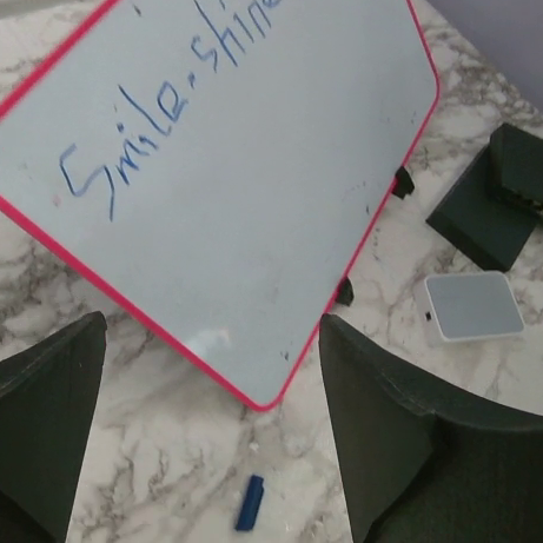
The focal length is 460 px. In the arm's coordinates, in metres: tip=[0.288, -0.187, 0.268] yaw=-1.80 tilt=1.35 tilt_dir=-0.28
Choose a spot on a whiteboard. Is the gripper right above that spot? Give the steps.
Whiteboard: at (203, 151)
Where the gripper would land: (155, 430)
Gap right in the image: about 0.009 m
Gap up in the image: about 0.162 m
Image right, in the arm's axes = (cos(yaw), sin(yaw)) = (cos(-1.80), sin(-1.80)) = (-0.227, -0.974)
Image up, in the arm's axes = (-sin(yaw), cos(yaw)) = (0.974, -0.227)
Move = gap right * image right + gap up * image up = 0.009 * (-0.227, -0.974) + 0.162 * (0.974, -0.227) = (0.156, -0.046) m
New position = tip + move = (0.288, -0.187) + (0.156, -0.046) = (0.444, -0.233) m
Distance to move = sqrt(0.156^2 + (-0.046)^2) = 0.163 m
Lined up (within 0.02 m)? 0.163 >= 0.02, so no
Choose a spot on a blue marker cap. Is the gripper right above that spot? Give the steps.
Blue marker cap: at (253, 496)
Where the gripper would land: (155, 430)
Gap right in the image: about 0.079 m
Gap up in the image: about -0.048 m
Image right, in the arm's axes = (cos(yaw), sin(yaw)) = (cos(-1.80), sin(-1.80)) = (-0.227, -0.974)
Image up, in the arm's axes = (-sin(yaw), cos(yaw)) = (0.974, -0.227)
Move = gap right * image right + gap up * image up = 0.079 * (-0.227, -0.974) + (-0.048) * (0.974, -0.227) = (-0.065, -0.066) m
New position = tip + move = (0.288, -0.187) + (-0.065, -0.066) = (0.223, -0.253) m
Distance to move = sqrt((-0.065)^2 + (-0.066)^2) = 0.093 m
Lined up (within 0.02 m)? 0.093 >= 0.02, so no
